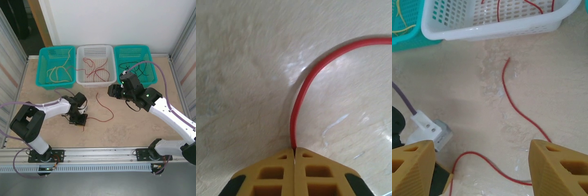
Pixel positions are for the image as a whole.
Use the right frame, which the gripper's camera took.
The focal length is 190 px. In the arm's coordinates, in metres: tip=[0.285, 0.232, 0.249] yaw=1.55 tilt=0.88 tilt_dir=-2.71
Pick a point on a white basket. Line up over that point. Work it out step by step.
White basket: pixel (491, 30)
Going straight down, the gripper lands at: (553, 141)
Gap right in the image ~ -0.051 m
Gap up in the image ~ 0.154 m
Image right, in the arm's axes = (cos(yaw), sin(yaw)) = (cos(1.55), sin(1.55)) = (0.021, 1.000)
Image up, in the arm's axes = (-sin(yaw), cos(yaw)) = (-1.000, 0.021)
Move = gap right * image right + gap up * image up = -0.051 * (0.021, 1.000) + 0.154 * (-1.000, 0.021) = (-0.155, -0.048) m
Goal = tip + move = (0.285, 0.232) + (-0.155, -0.048) = (0.130, 0.184) m
Distance to move = sqrt((-0.155)**2 + (-0.048)**2) = 0.162 m
Already lined up (within 0.02 m)? 0.162 >= 0.02, so no
